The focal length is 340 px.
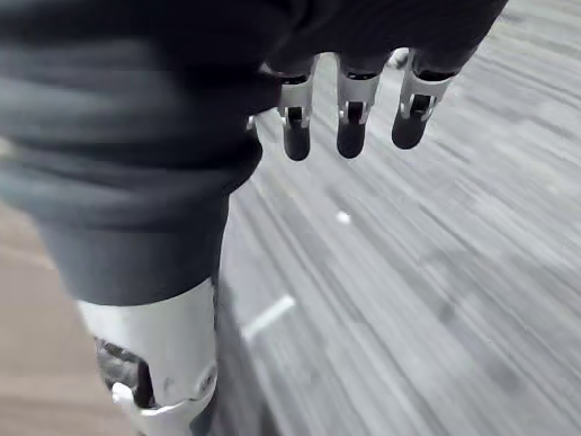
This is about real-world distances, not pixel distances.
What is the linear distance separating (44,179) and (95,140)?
0.017 meters

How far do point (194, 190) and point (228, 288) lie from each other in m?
0.697

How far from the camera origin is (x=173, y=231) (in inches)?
3.26

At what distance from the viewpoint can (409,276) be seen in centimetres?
59.7

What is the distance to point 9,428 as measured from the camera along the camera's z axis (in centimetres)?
32.2

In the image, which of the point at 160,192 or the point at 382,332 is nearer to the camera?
the point at 160,192

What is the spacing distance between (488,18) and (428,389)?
53.3cm

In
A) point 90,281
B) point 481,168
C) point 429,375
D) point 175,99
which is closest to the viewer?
point 175,99

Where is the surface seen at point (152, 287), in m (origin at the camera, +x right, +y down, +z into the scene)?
(-0.038, 0.019, 0.096)

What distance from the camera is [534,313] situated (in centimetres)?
48.6

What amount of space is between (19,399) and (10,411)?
0.017 m

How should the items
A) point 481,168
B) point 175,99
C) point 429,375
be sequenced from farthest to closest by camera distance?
1. point 481,168
2. point 429,375
3. point 175,99

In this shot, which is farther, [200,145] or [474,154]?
[474,154]

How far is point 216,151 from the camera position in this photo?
0.229ft

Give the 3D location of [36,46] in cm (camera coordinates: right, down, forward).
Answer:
(-3.4, -2.3, 4.8)

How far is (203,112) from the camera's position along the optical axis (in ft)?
0.199

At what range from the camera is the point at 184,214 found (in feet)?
0.263

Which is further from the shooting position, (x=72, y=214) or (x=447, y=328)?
(x=447, y=328)

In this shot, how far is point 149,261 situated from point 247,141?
0.138 feet

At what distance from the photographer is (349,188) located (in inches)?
29.99

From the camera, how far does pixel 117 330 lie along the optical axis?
0.104 meters

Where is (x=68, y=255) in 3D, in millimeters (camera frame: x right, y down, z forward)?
(-56, 9, 88)

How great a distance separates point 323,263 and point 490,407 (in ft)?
1.164
